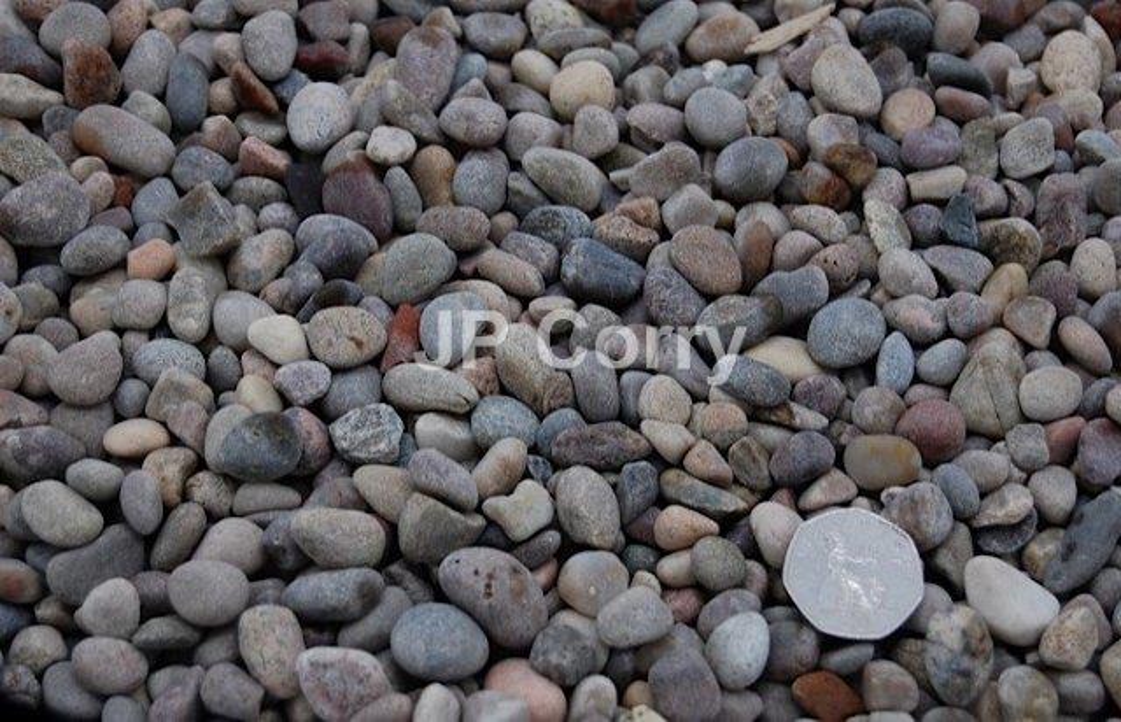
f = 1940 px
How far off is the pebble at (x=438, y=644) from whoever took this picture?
It's 14.4 inches away.
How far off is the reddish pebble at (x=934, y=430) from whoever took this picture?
It's 15.9 inches away.
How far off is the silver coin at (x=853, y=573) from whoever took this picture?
It's 15.0 inches away.
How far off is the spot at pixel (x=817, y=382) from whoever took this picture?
It's 16.3 inches away.
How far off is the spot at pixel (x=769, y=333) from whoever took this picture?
It's 16.7 inches away.
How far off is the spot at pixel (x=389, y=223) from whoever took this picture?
It's 17.6 inches away.
